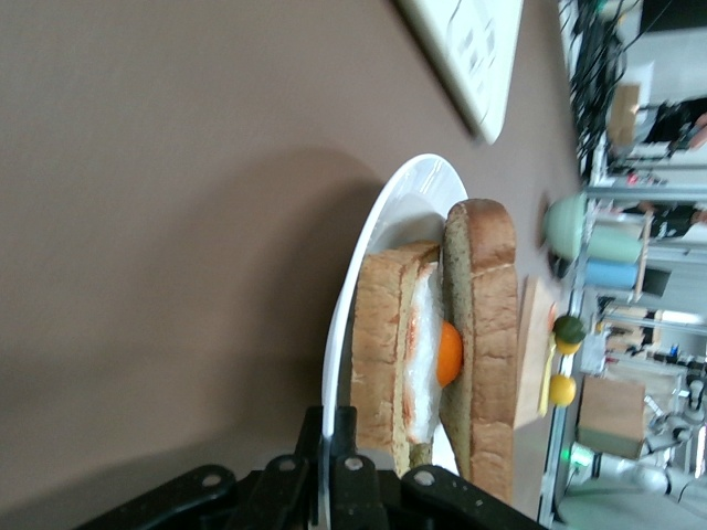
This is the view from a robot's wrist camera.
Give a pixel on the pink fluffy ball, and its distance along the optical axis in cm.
I don't see the pink fluffy ball anywhere in the frame.
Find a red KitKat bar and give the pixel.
I don't see a red KitKat bar.
